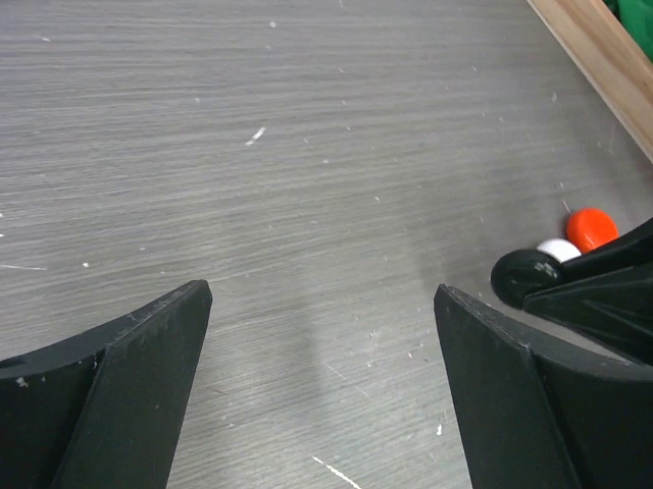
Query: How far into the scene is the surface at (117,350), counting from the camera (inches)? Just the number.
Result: 3.3
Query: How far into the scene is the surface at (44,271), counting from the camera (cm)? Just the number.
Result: 25.7
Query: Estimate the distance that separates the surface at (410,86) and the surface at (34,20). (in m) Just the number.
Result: 0.321
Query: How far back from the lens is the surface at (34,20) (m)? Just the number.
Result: 0.308
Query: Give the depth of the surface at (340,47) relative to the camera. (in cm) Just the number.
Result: 38.3
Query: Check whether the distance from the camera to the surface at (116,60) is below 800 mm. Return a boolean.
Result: true
